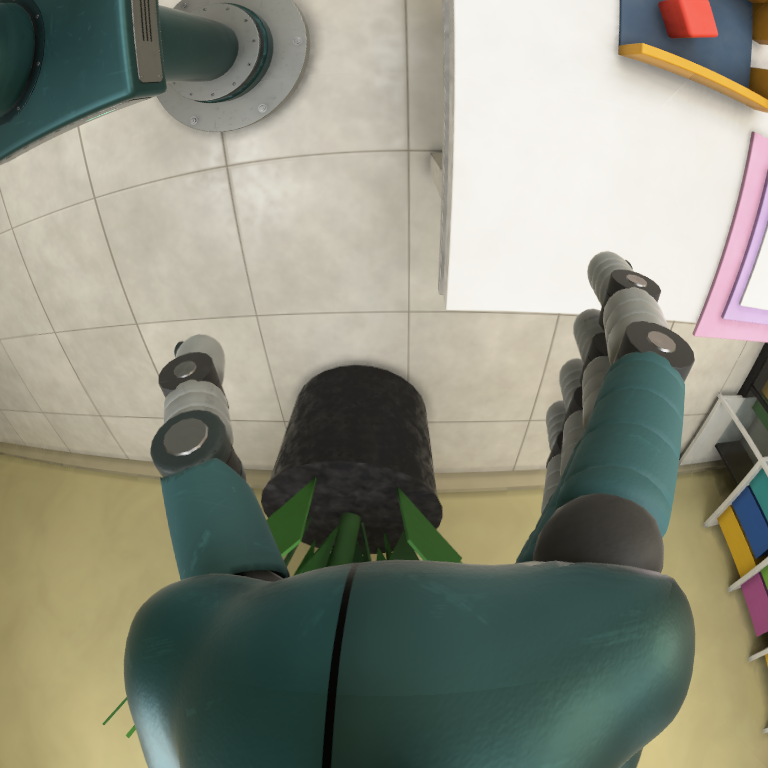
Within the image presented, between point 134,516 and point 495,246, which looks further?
point 134,516

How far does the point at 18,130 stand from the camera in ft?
0.859

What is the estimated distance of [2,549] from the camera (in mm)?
1461

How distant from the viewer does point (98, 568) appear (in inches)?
59.10

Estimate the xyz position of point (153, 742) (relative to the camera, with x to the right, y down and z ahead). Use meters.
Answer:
(-0.032, 0.050, 0.032)

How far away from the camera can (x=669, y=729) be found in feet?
2.811

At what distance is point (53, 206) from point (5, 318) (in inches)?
32.41

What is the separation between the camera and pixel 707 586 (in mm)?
1305

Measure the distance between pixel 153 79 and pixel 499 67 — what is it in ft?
1.198

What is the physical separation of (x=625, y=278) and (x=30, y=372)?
8.287 ft

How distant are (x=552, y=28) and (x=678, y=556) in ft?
7.047

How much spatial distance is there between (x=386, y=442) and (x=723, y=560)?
6.275 ft

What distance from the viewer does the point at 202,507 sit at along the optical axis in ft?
0.262

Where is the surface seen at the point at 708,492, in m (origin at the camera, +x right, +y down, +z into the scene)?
(1.888, 0.631, 1.709)

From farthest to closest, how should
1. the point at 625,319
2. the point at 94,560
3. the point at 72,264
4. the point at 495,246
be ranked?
the point at 94,560, the point at 72,264, the point at 495,246, the point at 625,319

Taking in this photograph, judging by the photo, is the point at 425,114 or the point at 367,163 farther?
the point at 367,163

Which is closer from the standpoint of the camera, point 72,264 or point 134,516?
point 72,264

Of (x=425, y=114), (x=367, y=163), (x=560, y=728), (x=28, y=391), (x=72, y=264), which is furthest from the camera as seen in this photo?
(x=28, y=391)

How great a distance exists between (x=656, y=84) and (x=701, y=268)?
0.259 m

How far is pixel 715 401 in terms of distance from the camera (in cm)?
158.8

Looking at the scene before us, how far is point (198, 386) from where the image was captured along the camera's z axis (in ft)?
0.378

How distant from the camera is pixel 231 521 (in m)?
0.079

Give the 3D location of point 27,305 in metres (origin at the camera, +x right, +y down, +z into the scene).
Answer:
(-1.685, -0.371, 1.317)
